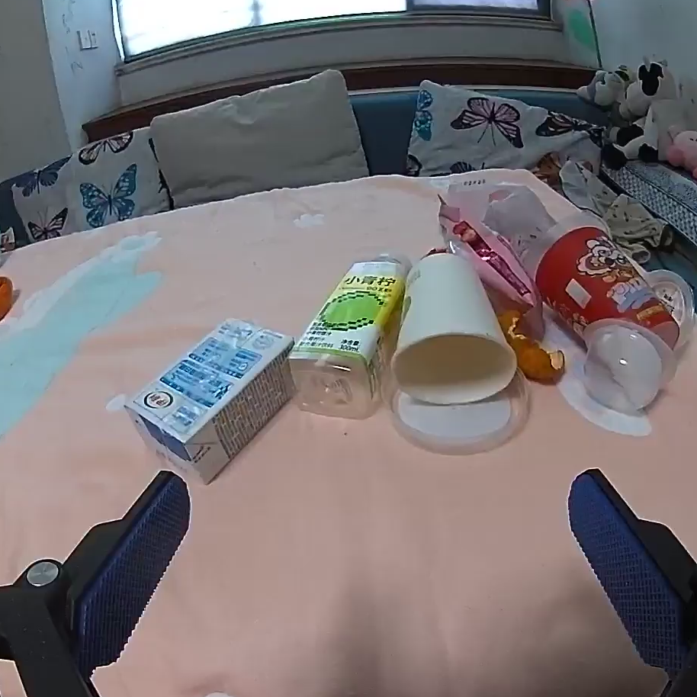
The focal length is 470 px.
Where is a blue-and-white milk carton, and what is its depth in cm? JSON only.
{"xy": [213, 396], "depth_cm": 27.0}
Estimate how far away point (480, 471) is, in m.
0.259
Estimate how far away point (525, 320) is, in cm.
31.2
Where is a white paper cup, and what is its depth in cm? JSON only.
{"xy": [453, 335], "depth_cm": 25.7}
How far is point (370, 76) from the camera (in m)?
1.478
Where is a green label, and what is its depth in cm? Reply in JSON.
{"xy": [350, 332], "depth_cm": 30.5}
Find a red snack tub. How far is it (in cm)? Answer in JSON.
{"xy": [602, 286], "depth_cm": 29.5}
